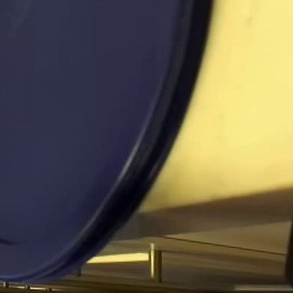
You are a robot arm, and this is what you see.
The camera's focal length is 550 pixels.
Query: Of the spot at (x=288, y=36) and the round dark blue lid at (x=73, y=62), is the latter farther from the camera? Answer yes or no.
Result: Yes
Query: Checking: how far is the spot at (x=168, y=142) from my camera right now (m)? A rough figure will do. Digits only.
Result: 0.16
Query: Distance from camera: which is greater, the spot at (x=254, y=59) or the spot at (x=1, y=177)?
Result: spot at (x=1, y=177)
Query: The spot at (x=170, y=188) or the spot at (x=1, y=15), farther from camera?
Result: spot at (x=1, y=15)
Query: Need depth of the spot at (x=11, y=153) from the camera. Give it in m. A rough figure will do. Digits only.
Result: 0.23
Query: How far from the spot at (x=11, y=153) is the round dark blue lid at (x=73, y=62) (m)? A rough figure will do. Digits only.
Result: 0.05
